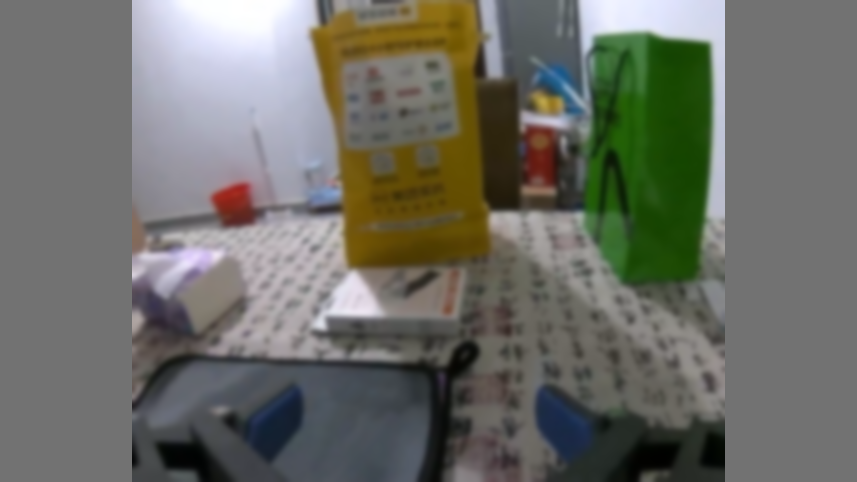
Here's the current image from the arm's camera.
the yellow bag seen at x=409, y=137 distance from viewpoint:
41.8cm
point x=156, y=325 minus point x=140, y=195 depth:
-256.1cm
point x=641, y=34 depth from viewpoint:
32.7cm
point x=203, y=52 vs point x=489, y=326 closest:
point x=489, y=326
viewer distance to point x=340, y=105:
42.1cm
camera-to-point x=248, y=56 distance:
246.1cm
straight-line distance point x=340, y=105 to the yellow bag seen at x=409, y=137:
8.2cm
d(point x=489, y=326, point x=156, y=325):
41.3cm
